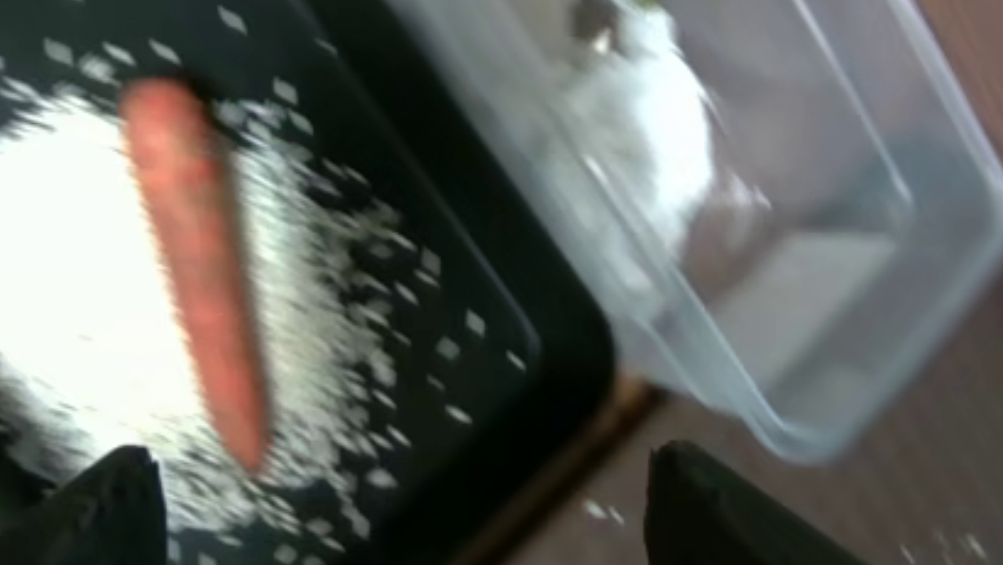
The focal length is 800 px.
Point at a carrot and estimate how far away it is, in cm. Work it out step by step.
Pixel: (196, 292)
Endpoints: (158, 80), (261, 460)
Size in pixels = √((261 - 158)² + (460 - 80)²) = 394 px
Real size ≈ 13.0 cm
Depth = focal length · real size / size in pixels = 800 · 13.0 / 394 = 26.4 cm
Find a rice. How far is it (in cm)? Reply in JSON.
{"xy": [50, 292], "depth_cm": 25.5}
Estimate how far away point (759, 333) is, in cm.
29.1
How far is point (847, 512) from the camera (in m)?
0.360
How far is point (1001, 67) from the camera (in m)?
0.417
